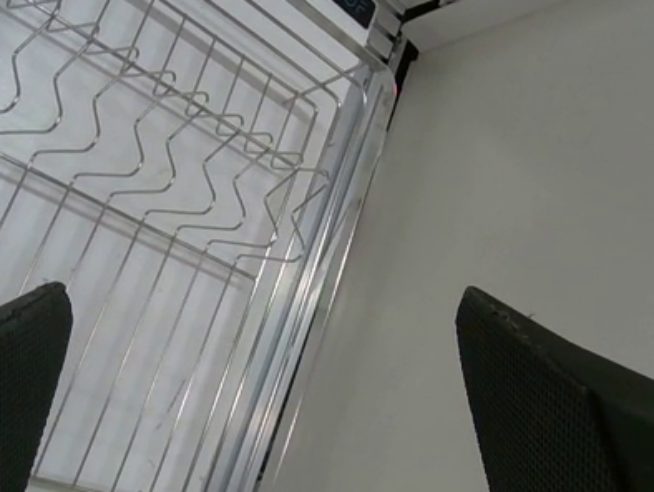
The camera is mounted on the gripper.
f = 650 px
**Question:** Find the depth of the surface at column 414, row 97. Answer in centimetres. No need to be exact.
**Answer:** About 73cm from the camera.

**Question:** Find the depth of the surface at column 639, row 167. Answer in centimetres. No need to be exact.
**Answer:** About 49cm from the camera.

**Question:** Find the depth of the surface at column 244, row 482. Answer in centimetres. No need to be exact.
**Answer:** About 58cm from the camera.

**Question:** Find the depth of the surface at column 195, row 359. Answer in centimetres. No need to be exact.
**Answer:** About 54cm from the camera.

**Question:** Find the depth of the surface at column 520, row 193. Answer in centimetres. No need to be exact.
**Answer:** About 56cm from the camera.

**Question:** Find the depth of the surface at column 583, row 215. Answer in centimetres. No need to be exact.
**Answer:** About 51cm from the camera.

